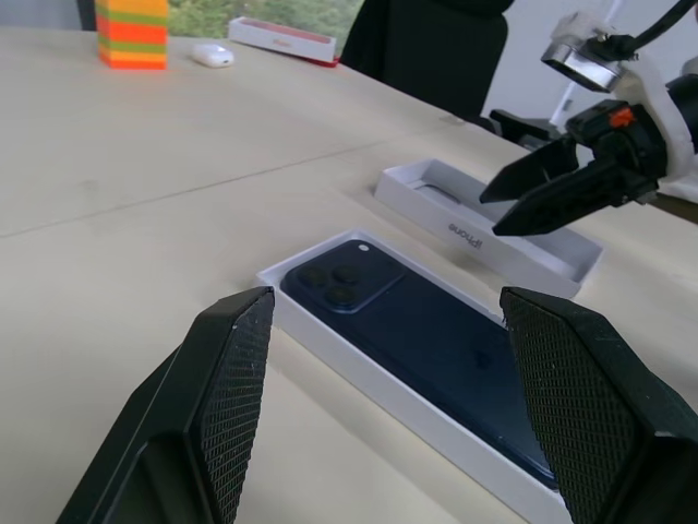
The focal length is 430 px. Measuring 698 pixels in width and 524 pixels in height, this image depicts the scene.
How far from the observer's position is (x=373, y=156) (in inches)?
17.17

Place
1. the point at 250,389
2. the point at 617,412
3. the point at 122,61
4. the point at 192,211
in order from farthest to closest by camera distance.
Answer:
the point at 122,61
the point at 192,211
the point at 250,389
the point at 617,412

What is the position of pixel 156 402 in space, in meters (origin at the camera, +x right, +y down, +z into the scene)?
(-0.028, 0.020, 0.062)

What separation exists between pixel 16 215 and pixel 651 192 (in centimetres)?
35.0

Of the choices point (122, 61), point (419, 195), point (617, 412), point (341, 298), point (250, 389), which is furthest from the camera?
point (122, 61)

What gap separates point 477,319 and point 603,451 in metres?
0.168

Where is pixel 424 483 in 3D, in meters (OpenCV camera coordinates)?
(0.029, 0.085, 0.166)

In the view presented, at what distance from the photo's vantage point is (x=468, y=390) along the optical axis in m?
0.185

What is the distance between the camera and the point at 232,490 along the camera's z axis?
72 millimetres

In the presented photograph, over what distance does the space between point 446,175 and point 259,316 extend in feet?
1.126

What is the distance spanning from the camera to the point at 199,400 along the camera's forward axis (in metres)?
0.061

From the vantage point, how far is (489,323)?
0.228 meters

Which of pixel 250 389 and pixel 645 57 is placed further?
pixel 645 57

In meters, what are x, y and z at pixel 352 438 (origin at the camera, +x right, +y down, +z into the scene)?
(0.002, 0.070, 0.173)

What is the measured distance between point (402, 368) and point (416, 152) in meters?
0.348

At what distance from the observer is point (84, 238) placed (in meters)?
0.222

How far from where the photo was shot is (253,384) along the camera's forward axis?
0.281 ft

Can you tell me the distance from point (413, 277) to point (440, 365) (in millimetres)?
64

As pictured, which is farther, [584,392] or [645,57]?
[645,57]

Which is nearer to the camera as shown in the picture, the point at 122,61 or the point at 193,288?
the point at 193,288

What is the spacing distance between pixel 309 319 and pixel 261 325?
10.4 centimetres

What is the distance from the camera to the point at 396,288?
0.232 meters

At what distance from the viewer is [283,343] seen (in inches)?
7.99
